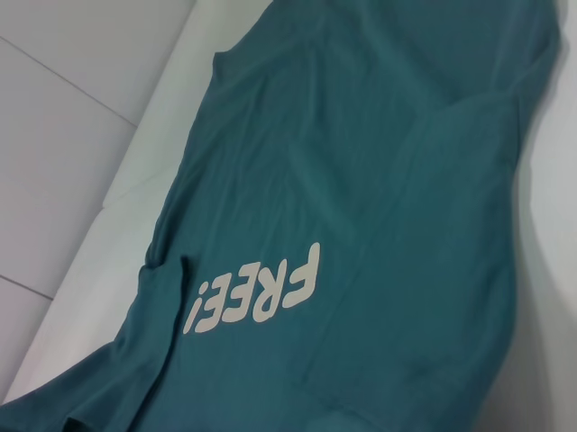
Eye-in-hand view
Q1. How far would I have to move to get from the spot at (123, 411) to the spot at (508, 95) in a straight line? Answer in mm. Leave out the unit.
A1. 414

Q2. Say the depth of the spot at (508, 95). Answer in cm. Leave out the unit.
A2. 33.1

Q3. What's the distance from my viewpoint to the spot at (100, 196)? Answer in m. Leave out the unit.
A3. 1.044

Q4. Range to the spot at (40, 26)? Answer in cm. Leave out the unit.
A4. 102.2

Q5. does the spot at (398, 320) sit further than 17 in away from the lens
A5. No.

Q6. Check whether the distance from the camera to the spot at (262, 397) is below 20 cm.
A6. No.

